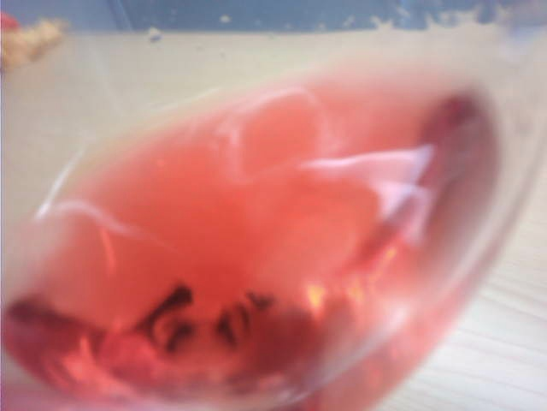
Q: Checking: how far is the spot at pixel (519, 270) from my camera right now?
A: It's 240 millimetres away.
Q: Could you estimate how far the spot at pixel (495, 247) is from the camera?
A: Its depth is about 256 millimetres.
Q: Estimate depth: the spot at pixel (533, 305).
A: Its depth is about 223 millimetres.
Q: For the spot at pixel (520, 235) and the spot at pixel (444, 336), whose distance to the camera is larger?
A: Looks like the spot at pixel (520, 235).
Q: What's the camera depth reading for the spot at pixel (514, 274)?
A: It's roughly 239 millimetres from the lens.
